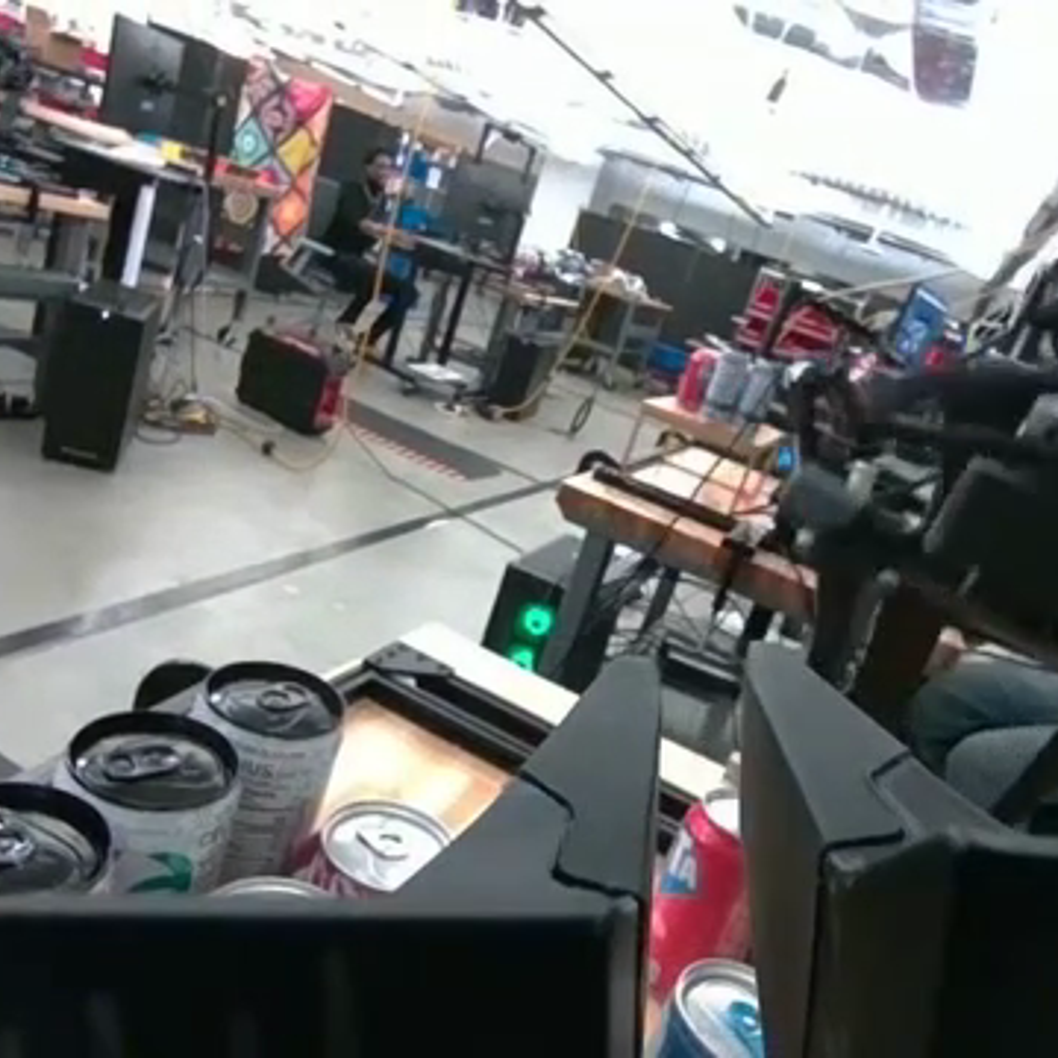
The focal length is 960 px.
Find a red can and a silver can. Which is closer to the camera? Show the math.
Red can: pixel (700, 909), depth ~ 55.7 cm
Silver can: pixel (151, 765), depth ~ 30.8 cm
Depths: 30.8 < 55.7
Answer: silver can
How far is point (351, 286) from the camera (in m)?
5.392
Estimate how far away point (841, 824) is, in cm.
7.1
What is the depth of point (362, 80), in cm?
514.3
